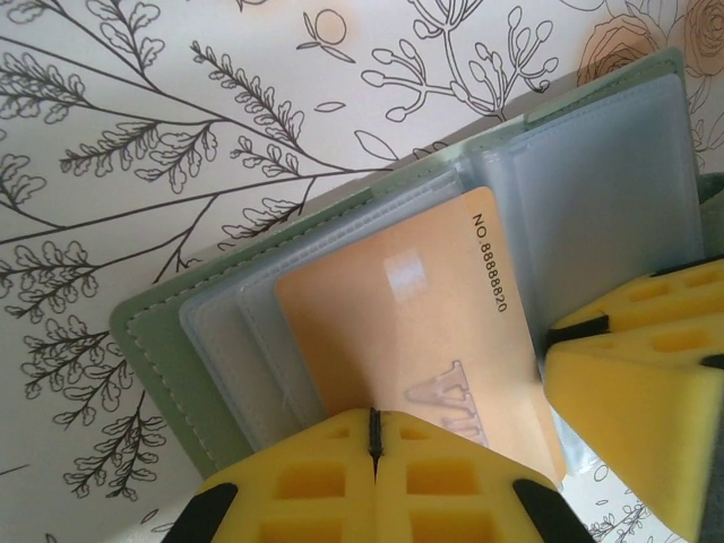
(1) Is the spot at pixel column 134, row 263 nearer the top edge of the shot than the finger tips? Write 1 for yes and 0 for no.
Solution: 1
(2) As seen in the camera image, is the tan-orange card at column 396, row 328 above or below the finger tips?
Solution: above
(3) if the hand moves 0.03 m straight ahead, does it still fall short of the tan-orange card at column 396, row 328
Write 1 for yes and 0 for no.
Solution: 0
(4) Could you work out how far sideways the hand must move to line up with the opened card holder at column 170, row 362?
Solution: left 4.1 cm
